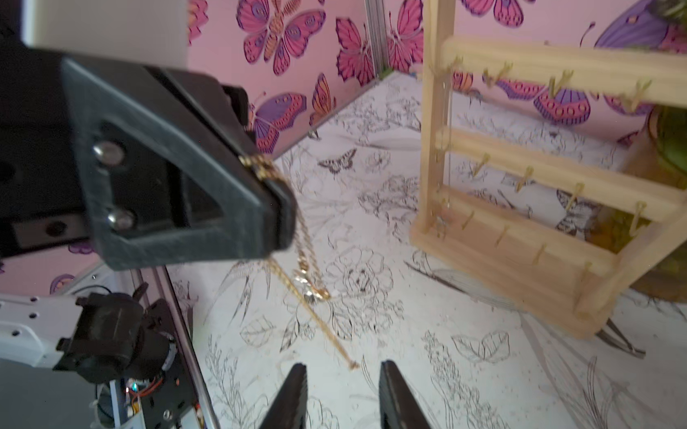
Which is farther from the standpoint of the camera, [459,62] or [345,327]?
[345,327]

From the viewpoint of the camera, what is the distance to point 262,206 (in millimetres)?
67

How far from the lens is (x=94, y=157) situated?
87 millimetres

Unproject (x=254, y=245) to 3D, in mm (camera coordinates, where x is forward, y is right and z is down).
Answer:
(71, -23, 8)

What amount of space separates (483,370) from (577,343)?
11.1 cm

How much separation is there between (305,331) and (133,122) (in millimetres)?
372

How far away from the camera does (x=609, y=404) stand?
0.281 m

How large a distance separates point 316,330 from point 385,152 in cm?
35.4

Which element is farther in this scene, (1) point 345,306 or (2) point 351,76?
(2) point 351,76

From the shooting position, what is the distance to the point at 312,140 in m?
0.664

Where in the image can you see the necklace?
[311,293]

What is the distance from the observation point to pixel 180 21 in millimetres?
112

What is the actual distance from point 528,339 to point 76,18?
441 mm

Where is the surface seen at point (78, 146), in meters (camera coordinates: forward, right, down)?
(0.089, -0.086, -0.020)

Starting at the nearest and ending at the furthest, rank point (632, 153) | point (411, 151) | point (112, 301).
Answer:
point (632, 153), point (112, 301), point (411, 151)

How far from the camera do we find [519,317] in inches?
13.65

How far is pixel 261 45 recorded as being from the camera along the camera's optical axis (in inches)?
23.52

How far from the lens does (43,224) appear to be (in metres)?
0.096
